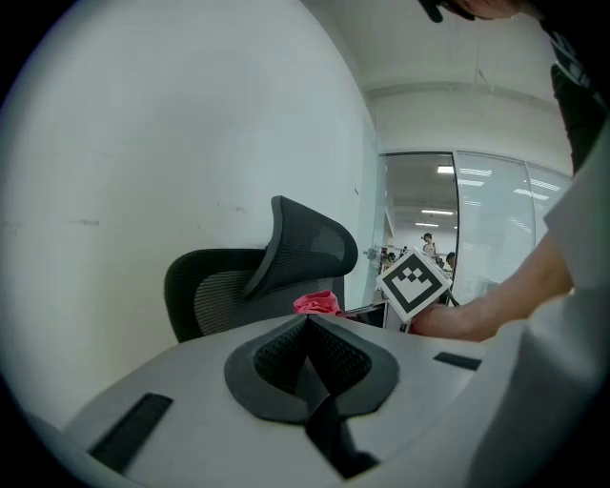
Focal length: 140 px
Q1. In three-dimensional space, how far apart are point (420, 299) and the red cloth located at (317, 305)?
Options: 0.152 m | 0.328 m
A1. 0.152 m

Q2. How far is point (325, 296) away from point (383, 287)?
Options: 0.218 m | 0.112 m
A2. 0.112 m

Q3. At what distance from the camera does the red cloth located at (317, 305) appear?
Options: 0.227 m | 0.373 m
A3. 0.227 m

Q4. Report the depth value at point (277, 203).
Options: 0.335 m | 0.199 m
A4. 0.199 m

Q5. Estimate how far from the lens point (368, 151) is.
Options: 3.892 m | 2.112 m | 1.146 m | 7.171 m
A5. 1.146 m

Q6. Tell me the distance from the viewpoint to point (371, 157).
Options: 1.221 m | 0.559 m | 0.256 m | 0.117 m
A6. 1.221 m

